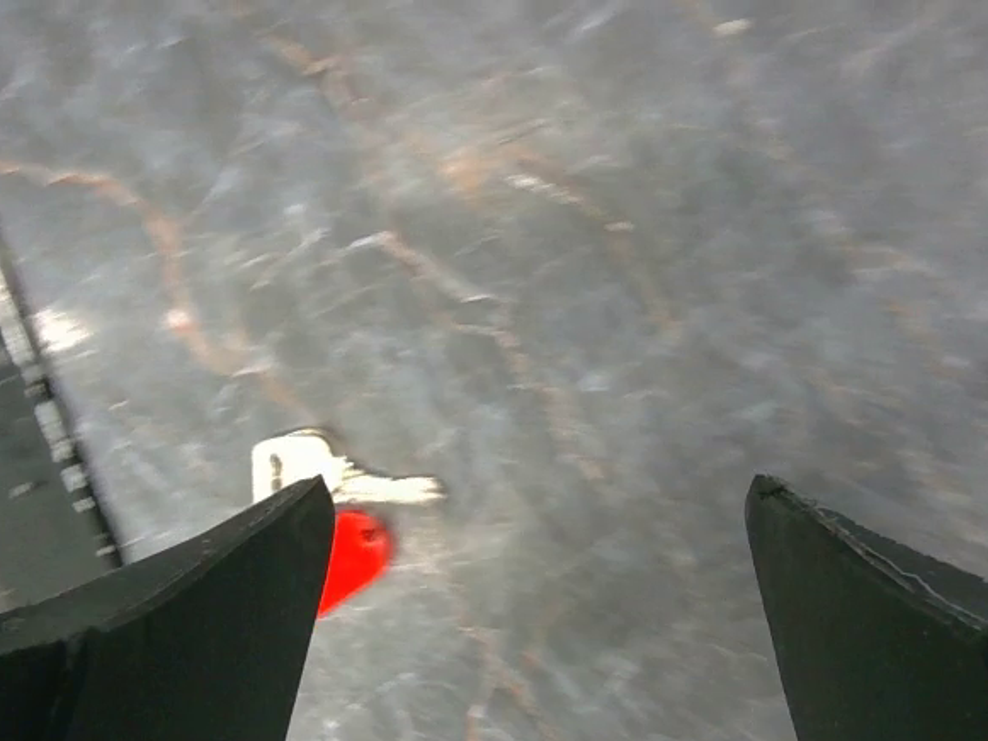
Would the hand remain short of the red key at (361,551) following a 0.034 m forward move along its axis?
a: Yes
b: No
b
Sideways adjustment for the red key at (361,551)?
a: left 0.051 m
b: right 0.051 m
a
